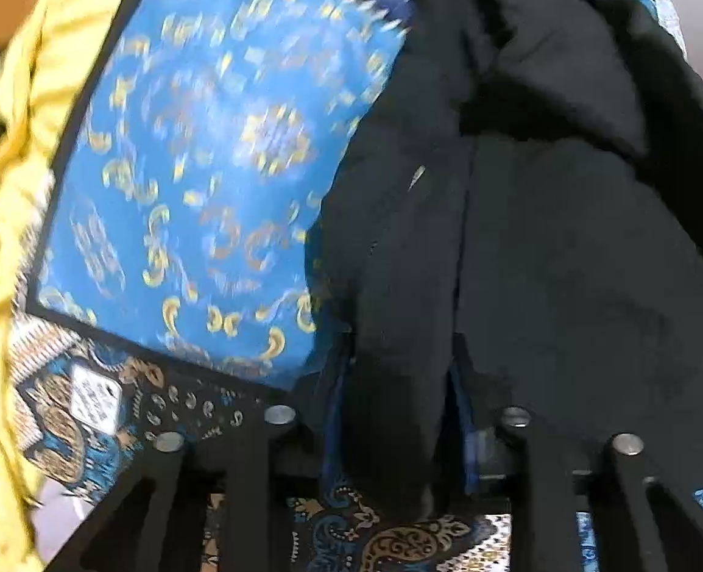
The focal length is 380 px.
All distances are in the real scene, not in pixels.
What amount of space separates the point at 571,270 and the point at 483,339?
0.051 m

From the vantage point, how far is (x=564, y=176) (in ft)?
0.495

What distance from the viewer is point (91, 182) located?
14.2cm

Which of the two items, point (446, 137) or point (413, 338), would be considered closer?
point (413, 338)

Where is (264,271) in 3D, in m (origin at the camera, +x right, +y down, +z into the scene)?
(-0.039, -0.006, 0.162)

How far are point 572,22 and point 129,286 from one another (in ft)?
0.989

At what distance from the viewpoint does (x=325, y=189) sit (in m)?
0.167

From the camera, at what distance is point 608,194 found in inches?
5.76

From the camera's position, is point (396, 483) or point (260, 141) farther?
point (260, 141)

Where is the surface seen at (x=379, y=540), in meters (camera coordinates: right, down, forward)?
(0.008, 0.109, 0.133)

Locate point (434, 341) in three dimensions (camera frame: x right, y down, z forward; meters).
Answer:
(0.023, 0.016, 0.101)

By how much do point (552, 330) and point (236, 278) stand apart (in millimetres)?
133

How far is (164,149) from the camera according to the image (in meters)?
0.146

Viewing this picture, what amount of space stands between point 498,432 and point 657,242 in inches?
5.70

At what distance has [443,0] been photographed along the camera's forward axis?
0.183m

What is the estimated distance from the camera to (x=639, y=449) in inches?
2.19

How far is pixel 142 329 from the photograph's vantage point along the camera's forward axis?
15.6 cm

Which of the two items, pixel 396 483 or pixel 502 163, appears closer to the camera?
pixel 396 483

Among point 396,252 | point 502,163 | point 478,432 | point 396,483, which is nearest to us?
point 478,432

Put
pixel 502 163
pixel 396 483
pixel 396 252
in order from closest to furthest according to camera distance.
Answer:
pixel 396 483
pixel 396 252
pixel 502 163

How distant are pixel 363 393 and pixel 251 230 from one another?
0.092 meters

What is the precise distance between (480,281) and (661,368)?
91 mm

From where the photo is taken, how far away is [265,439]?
0.236 feet
